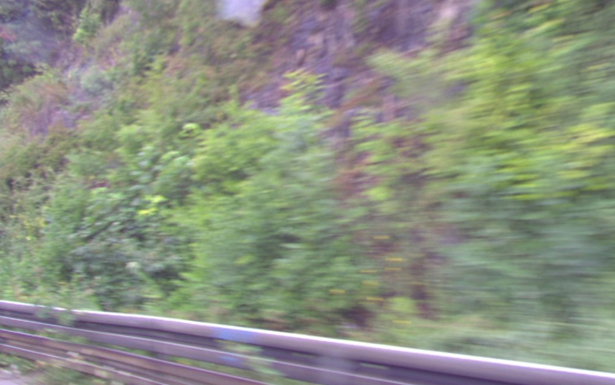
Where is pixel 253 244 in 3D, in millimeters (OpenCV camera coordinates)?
(-680, 658, 8065)

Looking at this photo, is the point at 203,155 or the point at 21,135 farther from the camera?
the point at 21,135

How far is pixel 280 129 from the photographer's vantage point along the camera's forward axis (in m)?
9.54

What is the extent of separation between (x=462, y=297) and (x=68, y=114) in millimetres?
15704

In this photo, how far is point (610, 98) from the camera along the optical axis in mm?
5653

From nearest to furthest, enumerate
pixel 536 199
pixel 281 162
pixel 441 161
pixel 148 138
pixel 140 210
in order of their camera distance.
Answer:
pixel 536 199
pixel 441 161
pixel 281 162
pixel 140 210
pixel 148 138

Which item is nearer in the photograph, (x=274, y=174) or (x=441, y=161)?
(x=441, y=161)

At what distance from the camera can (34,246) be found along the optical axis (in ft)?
50.4

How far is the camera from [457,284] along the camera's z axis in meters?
6.03

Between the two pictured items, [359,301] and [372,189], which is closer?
[359,301]

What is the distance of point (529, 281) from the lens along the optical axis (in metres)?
4.79

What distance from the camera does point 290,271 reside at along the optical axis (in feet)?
22.8

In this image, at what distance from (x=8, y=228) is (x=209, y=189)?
8.37 meters

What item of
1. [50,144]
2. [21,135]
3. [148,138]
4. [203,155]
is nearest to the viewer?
[203,155]

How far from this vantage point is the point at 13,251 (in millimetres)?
16419

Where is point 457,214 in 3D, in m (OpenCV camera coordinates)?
(1.59, 0.22, 6.35)

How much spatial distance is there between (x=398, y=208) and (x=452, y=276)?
1340 mm

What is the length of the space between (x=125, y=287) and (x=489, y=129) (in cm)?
687

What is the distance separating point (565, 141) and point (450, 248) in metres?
1.59

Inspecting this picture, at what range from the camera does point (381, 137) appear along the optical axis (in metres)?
7.82

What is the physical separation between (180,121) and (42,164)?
6958 mm

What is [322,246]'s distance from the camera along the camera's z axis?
7180mm

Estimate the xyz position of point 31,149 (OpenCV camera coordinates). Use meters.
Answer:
(-7.38, -1.08, 17.94)
